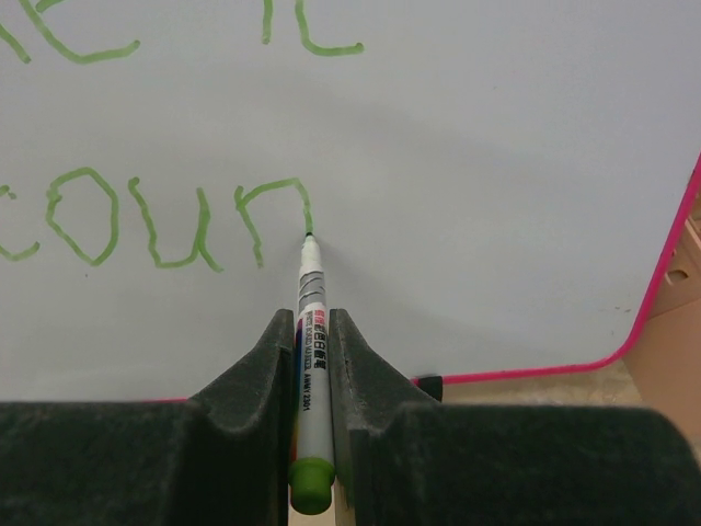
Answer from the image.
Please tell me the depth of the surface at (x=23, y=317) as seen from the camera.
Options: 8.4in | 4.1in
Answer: 8.4in
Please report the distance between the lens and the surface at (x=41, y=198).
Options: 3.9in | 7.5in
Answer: 7.5in
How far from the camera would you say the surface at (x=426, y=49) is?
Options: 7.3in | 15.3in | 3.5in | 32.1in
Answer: 7.3in
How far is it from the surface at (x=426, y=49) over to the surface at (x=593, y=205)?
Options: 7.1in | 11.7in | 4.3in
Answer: 4.3in
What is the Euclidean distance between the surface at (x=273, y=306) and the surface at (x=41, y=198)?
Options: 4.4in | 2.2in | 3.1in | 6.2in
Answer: 4.4in
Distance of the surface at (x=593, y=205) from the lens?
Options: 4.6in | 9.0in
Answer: 9.0in
